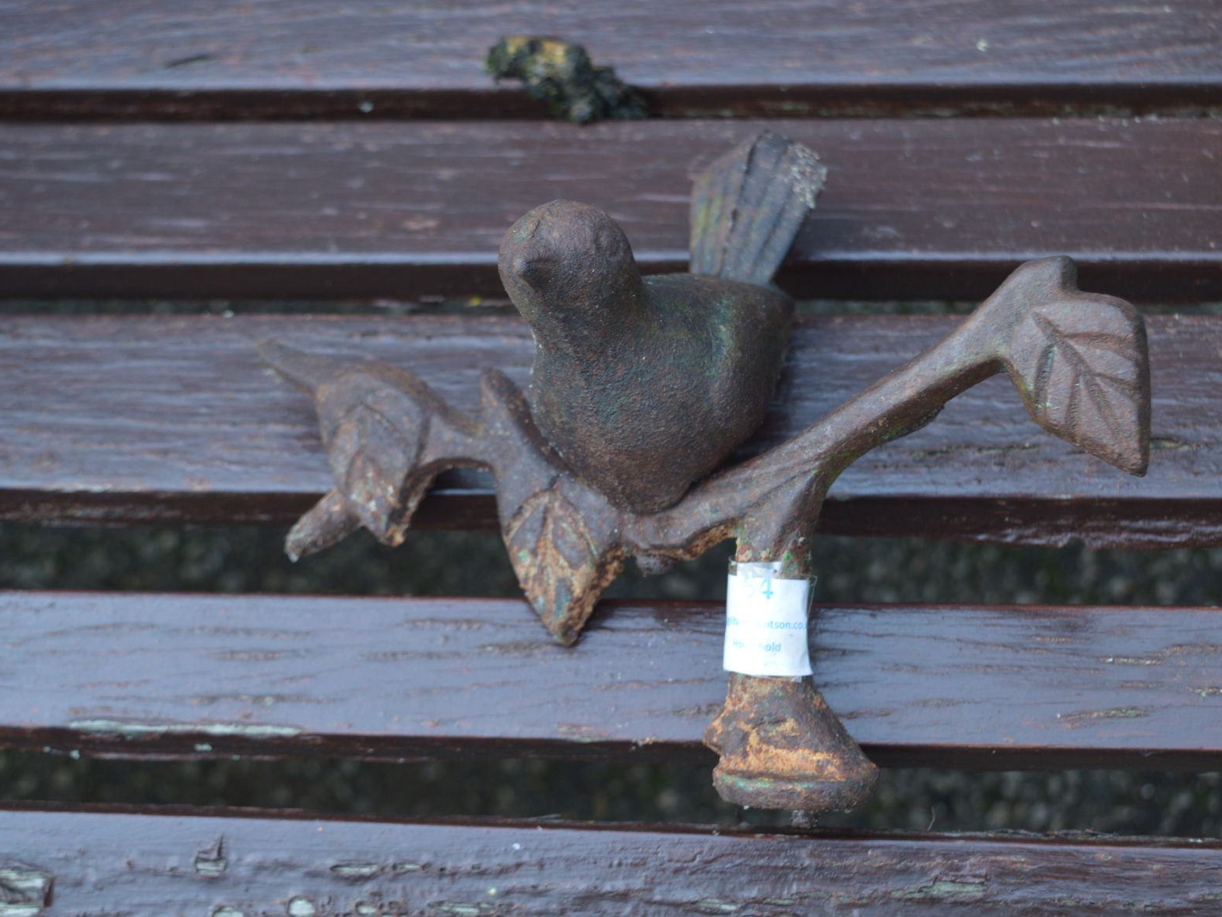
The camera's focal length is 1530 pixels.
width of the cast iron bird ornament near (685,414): 18.1 cm
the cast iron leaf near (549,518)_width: 2.5 cm
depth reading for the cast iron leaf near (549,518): 35.8 cm
